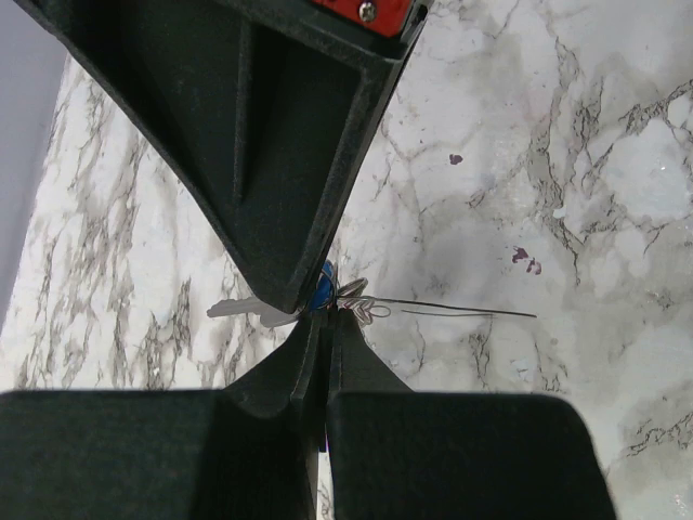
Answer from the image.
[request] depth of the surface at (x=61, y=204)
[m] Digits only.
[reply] 0.524
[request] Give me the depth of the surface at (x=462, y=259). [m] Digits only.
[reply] 0.274
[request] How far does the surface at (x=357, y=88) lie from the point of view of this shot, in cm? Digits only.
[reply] 6.7
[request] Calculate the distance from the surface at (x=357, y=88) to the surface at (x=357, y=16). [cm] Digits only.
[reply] 1.3
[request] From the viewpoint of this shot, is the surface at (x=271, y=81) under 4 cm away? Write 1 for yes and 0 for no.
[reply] 0
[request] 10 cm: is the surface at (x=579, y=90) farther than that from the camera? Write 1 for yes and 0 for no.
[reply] 1
